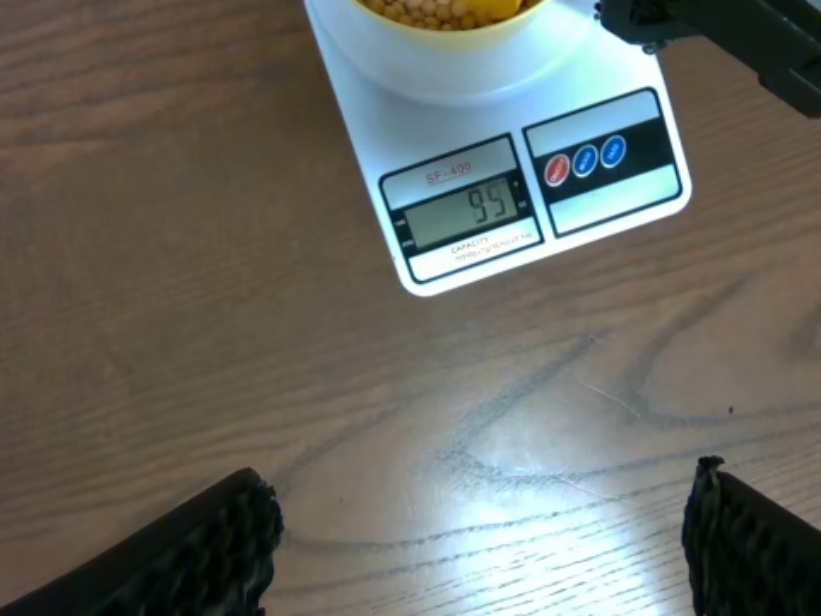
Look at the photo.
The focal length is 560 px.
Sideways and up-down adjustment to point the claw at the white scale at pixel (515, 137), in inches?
0.6 inches to the right, 1.1 inches up.

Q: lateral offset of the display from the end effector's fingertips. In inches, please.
0.1 inches to the left.

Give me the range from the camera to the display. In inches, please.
10.7 inches.

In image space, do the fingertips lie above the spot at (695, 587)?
Yes.

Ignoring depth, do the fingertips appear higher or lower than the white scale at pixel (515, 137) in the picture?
Lower.

